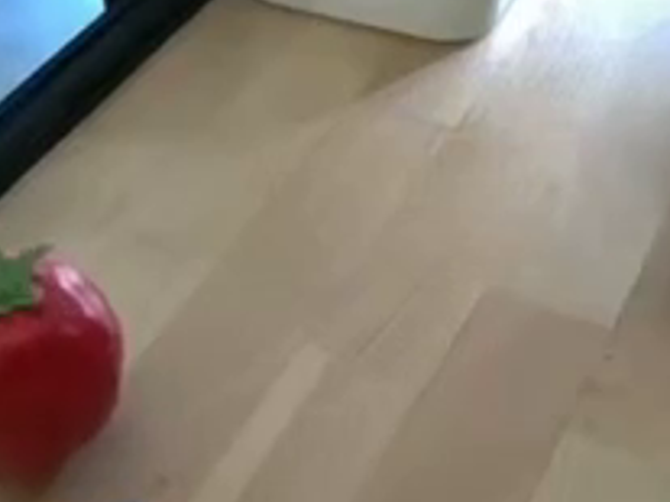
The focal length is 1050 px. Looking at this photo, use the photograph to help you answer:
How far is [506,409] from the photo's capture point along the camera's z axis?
1.126ft

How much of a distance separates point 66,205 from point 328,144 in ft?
0.36

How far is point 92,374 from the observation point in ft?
1.00

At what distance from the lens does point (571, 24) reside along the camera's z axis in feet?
1.66

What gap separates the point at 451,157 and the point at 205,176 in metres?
0.10

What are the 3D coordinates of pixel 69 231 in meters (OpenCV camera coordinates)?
(-0.104, -0.007, 0.409)

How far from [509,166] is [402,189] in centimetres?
4.5

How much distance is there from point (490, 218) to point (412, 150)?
0.05 meters

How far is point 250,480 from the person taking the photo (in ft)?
1.06

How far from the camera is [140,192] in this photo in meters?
0.42

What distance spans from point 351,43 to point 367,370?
0.19 metres

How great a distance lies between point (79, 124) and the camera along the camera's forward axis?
45.8cm

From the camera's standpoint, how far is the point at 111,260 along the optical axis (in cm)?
39.8

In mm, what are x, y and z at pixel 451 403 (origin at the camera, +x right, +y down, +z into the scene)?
(38, 51, 346)

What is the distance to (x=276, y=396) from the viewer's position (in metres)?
0.35

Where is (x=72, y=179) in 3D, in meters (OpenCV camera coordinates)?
(-0.107, -0.028, 0.431)

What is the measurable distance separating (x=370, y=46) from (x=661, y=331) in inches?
7.86

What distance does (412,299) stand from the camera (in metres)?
0.38
